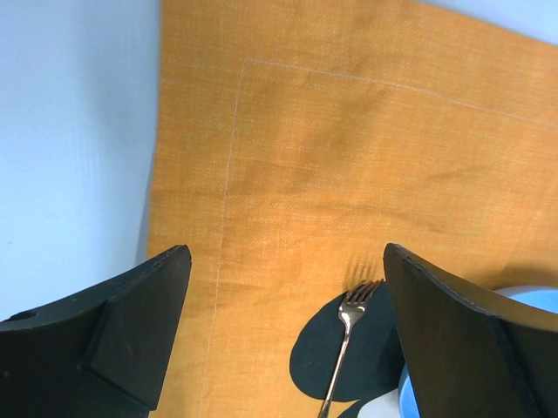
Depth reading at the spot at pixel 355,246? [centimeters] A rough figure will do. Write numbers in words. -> Twenty-five centimetres.
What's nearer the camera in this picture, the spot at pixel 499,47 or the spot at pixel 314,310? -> The spot at pixel 499,47.
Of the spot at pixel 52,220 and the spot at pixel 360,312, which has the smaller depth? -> The spot at pixel 52,220.
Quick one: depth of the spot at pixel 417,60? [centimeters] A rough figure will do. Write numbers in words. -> Twenty centimetres.
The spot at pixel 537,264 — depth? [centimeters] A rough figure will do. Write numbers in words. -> Thirty centimetres.
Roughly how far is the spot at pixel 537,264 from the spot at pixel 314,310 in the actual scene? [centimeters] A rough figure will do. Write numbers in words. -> Twenty centimetres.
